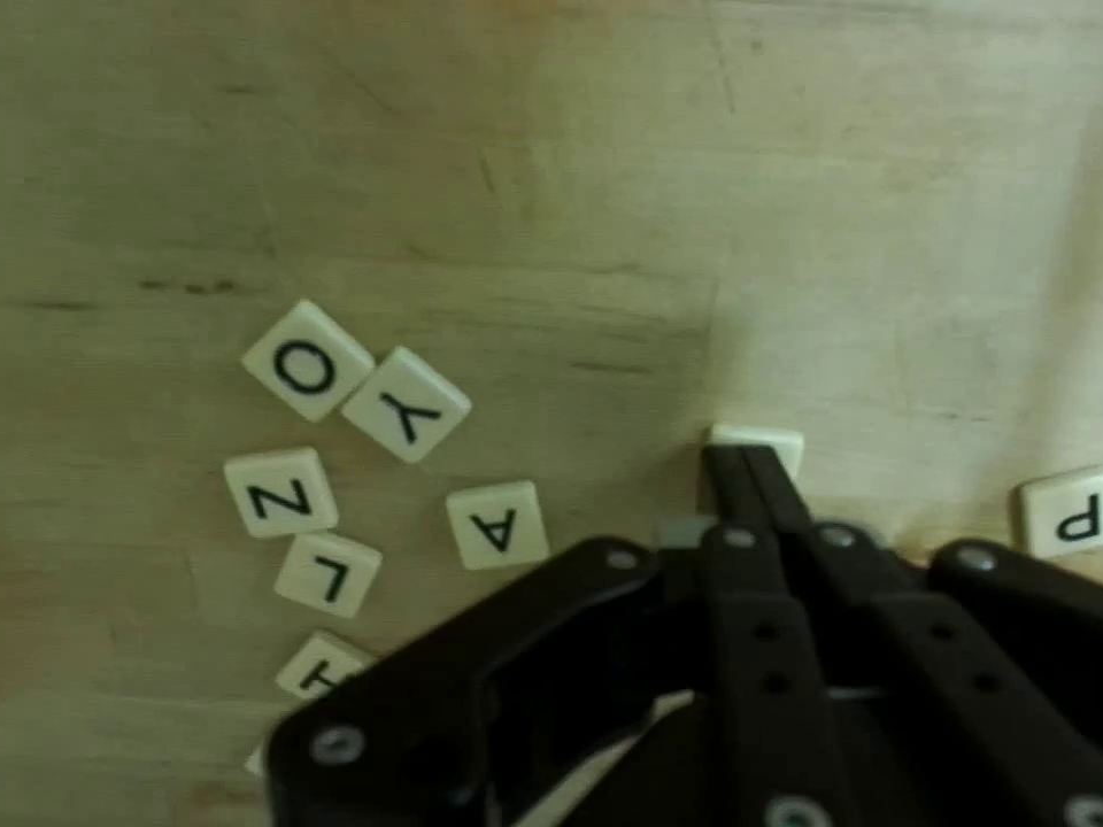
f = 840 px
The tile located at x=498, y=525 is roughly 2.0 cm across.
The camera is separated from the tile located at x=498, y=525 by 17.9 cm.
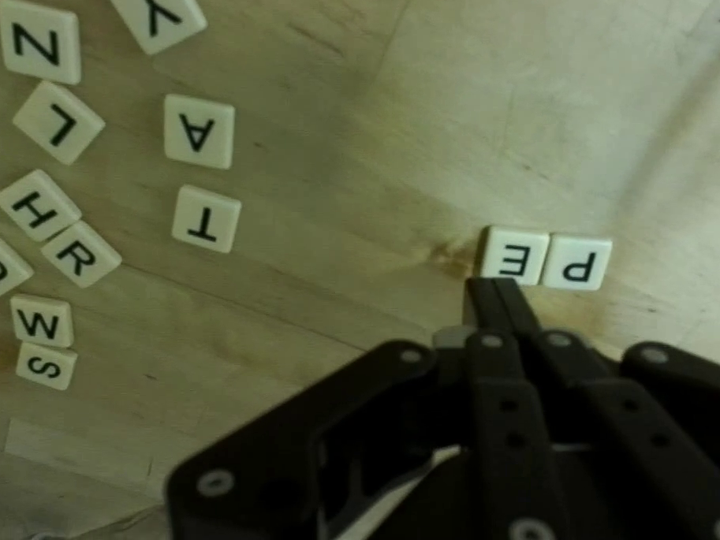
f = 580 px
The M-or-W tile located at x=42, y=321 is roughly 2.0 cm across.
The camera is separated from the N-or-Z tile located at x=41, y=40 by 15.2 cm.
